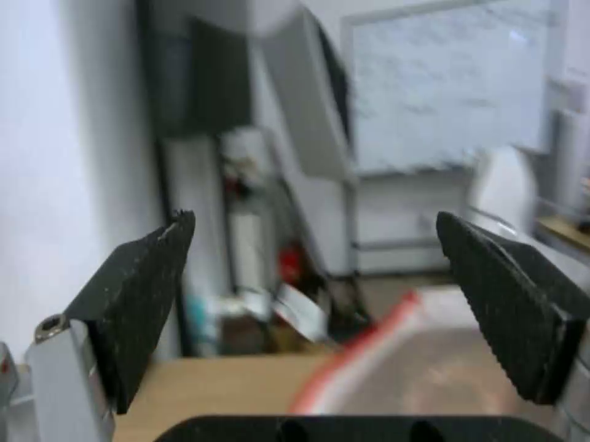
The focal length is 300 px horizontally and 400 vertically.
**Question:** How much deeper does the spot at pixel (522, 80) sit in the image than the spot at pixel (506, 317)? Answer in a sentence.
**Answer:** Seen from the camera, the spot at pixel (522, 80) lies further off than the spot at pixel (506, 317) by about 2344mm.

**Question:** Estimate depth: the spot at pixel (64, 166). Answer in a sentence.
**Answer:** The camera sees the spot at pixel (64, 166) at a depth of 678mm.

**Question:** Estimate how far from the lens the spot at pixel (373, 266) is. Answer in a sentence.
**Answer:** In camera coordinates, the spot at pixel (373, 266) has a depth of 2906mm.

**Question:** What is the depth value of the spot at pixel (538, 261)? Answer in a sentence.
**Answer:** The spot at pixel (538, 261) appears at a camera distance of 86mm.

